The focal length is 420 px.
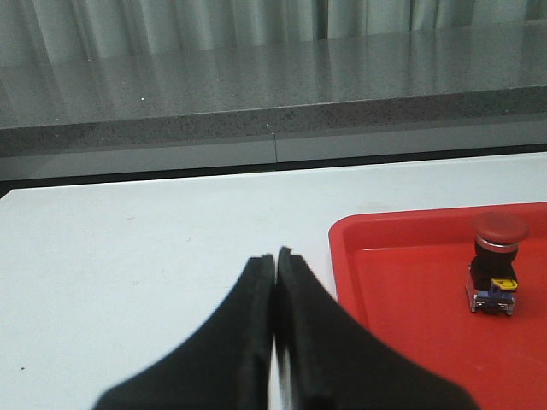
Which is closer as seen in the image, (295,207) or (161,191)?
(295,207)

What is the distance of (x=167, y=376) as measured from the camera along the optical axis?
0.062 metres

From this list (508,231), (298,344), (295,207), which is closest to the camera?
(298,344)

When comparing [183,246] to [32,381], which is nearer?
[32,381]

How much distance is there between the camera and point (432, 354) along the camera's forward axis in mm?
307

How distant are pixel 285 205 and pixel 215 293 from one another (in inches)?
6.81

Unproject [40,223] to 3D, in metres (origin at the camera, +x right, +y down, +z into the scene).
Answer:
(-0.301, 0.048, 0.545)

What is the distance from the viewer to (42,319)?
386 mm

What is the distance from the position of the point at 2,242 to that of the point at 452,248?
0.513m

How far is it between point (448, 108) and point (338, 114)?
0.146 m

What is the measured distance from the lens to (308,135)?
0.613 meters

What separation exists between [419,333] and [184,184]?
1.304 ft

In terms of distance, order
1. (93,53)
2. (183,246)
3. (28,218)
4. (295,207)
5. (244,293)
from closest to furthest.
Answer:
(244,293)
(183,246)
(295,207)
(28,218)
(93,53)

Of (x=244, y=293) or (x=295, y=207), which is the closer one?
(x=244, y=293)

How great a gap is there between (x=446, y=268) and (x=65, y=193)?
52.5cm

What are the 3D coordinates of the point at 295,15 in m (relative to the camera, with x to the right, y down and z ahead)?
(0.058, -0.469, 1.159)

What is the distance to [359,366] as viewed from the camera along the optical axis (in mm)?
65

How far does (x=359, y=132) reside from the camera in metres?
0.606

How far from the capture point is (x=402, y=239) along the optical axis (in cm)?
42.0

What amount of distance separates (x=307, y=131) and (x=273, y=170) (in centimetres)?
8.5

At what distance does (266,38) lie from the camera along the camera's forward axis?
1172 mm

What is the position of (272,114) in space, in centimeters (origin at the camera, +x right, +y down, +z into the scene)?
(-0.3, -10.1, 58.7)

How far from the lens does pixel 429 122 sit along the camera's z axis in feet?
1.907
